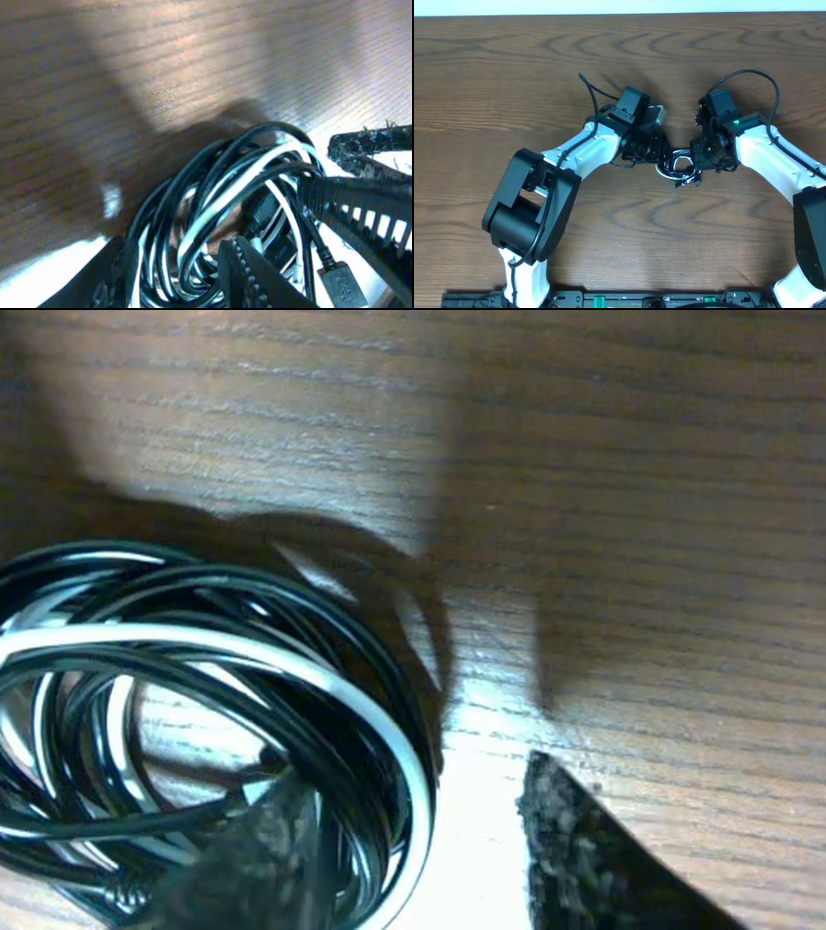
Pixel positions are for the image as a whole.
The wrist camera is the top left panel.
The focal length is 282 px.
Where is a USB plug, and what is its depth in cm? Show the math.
Pixel: (342, 280)
Edges: (328, 294), (356, 280)
Apparent span = √((356 - 328)² + (294 - 280)²) = 31 px
Physical span ≈ 1.4 cm
Depth = focal length · physical span / apparent span = 282 · 1.4 / 31 = 12.7 cm
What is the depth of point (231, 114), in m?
0.132
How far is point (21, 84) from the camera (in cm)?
8.1
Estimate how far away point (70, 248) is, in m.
0.099
